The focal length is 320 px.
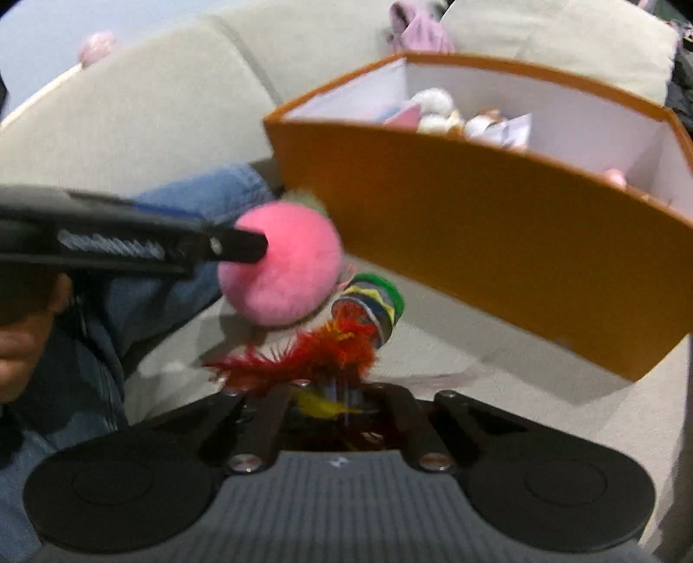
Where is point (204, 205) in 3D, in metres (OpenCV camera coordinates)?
(-0.113, -0.070, 0.241)

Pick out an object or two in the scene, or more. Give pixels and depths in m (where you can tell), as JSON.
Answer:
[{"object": "box", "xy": [498, 225], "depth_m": 0.145}, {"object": "feather shuttlecock", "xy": [347, 342]}]

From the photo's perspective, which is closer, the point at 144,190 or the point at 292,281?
the point at 292,281

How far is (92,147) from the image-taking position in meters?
0.250

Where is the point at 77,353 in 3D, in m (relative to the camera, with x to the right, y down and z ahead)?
(-0.183, 0.042, 0.165)

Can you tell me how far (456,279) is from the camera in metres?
0.196

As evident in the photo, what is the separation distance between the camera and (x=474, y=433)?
0.066 meters

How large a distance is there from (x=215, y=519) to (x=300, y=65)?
510 millimetres

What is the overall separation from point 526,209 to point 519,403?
4.23 inches

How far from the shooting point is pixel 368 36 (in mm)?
444

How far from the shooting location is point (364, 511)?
4.2 cm

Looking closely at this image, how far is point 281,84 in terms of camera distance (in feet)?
1.247

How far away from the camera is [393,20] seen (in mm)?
429

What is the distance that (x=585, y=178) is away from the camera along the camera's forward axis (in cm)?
9.5

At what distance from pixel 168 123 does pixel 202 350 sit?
267mm

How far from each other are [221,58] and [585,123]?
17.26 inches

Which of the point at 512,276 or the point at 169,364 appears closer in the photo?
the point at 512,276

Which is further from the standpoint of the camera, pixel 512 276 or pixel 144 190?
pixel 144 190
